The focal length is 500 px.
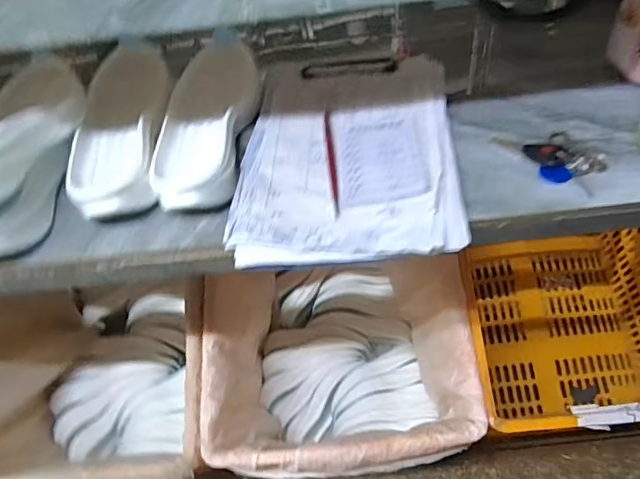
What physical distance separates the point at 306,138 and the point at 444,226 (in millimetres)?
199

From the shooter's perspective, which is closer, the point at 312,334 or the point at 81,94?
the point at 81,94

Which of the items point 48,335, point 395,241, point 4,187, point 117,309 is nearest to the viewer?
point 395,241

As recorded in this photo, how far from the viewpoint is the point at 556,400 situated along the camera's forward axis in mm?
1121

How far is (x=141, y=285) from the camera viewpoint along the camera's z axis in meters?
1.31

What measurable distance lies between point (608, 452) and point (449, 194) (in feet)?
3.52

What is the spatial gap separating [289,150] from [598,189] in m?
0.31

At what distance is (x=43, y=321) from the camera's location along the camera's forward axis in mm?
1100

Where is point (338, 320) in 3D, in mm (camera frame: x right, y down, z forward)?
(48, 198, 1210)

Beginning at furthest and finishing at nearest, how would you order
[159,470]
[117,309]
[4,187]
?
[117,309]
[159,470]
[4,187]

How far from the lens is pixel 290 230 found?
480 mm

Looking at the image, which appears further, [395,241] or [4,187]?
[4,187]

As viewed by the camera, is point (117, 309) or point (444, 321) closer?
point (444, 321)

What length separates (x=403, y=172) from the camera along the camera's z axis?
49.4 centimetres

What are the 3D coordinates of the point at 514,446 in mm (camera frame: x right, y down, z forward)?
(511, 543, 1261)

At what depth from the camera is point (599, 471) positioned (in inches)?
44.00

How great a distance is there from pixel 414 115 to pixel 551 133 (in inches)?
5.74

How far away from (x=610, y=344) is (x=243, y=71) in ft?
3.55

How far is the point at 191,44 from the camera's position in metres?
0.63

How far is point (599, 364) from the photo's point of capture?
3.811 ft

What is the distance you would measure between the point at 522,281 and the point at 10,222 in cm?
110.9

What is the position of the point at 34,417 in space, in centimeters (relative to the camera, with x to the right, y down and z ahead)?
(-59.2, 37.4, 108.0)

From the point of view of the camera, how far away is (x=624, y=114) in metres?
0.52
